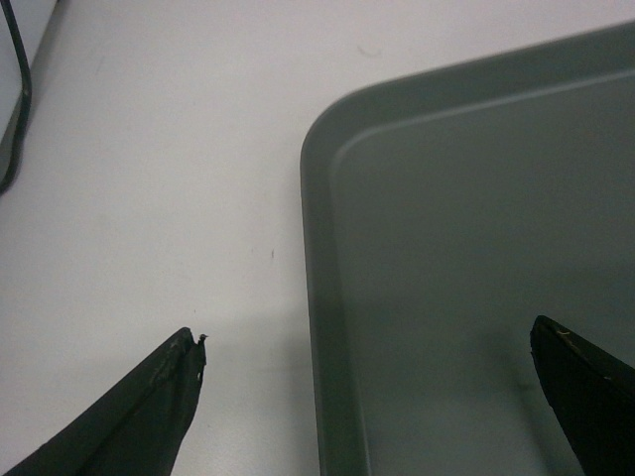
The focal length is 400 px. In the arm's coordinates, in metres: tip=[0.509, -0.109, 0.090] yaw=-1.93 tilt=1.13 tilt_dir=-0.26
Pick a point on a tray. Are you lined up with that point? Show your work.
Tray: pixel (468, 188)
Going straight down, the gripper lands at: (371, 365)
Error right in the picture ≈ 0.042 m
Error up in the picture ≈ 0.062 m
Picture right, in the arm's axes = (cos(yaw), sin(yaw)) = (cos(-1.93), sin(-1.93)) = (-0.352, -0.936)
Picture up, in the arm's axes = (-sin(yaw), cos(yaw)) = (0.936, -0.352)
Move = error right × picture right + error up × picture up = 0.042 × (-0.352, -0.936) + 0.062 × (0.936, -0.352) = (0.043, -0.061) m
Target = tip + move = (0.509, -0.109) + (0.043, -0.061) = (0.552, -0.170) m
Length of the move = √(0.043² + (-0.061)²) = 0.075 m
Lined up (within 0.02 m)? 0.075 ≥ 0.02, so no
